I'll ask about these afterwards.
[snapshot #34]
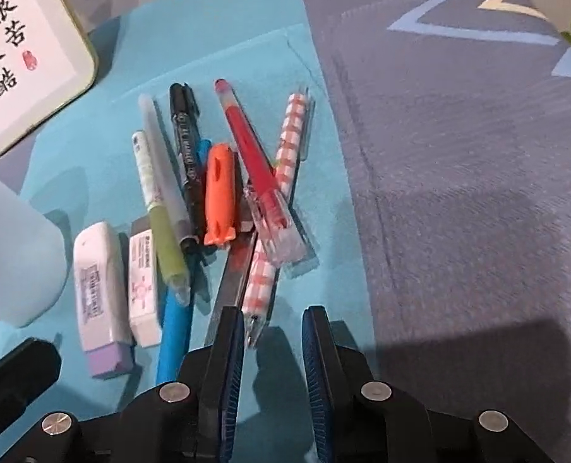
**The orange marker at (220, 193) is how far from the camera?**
16.8 cm

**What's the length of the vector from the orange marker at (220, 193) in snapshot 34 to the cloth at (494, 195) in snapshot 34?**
11.8 cm

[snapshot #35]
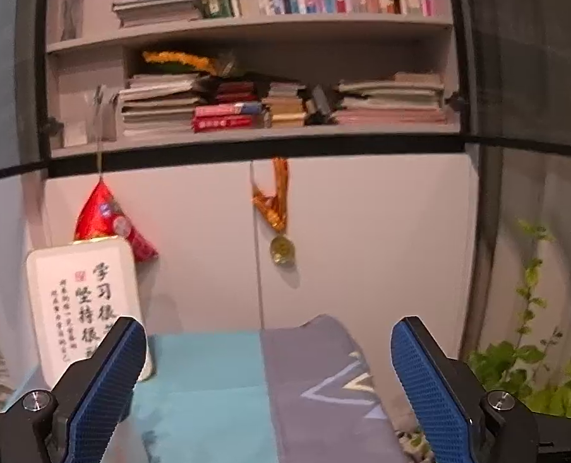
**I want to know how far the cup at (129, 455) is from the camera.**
37.5 cm

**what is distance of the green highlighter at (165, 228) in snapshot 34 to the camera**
17.0 cm

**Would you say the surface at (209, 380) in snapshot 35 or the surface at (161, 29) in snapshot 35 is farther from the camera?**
the surface at (161, 29) in snapshot 35

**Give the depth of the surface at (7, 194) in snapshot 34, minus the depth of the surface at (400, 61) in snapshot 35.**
-86.5 cm

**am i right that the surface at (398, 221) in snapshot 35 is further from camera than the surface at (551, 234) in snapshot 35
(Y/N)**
Y

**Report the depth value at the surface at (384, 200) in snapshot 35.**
87.1 cm

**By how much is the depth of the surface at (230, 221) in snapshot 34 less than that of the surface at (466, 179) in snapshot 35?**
70.7 cm

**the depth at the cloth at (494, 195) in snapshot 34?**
14.5 cm

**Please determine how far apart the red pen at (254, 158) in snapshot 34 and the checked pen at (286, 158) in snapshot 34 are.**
1.5 cm

